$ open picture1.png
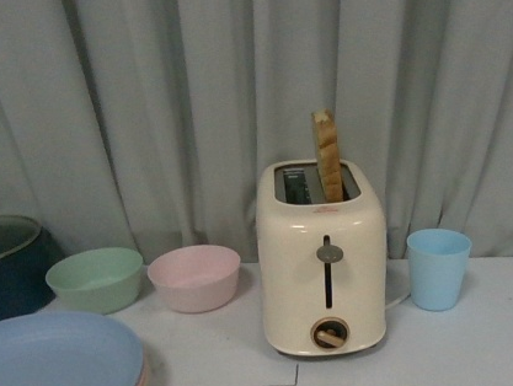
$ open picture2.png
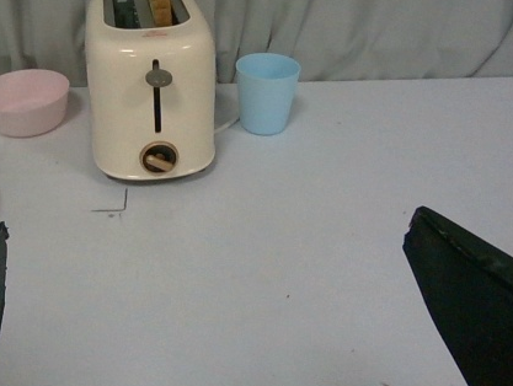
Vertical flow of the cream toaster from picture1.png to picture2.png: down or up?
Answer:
up
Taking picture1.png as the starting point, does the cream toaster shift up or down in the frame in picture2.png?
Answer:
up
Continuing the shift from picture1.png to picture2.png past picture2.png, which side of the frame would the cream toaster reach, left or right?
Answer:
left
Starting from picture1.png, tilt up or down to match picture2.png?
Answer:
down
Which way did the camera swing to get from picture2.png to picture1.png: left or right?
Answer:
left
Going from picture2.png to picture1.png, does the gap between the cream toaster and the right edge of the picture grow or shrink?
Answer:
shrink
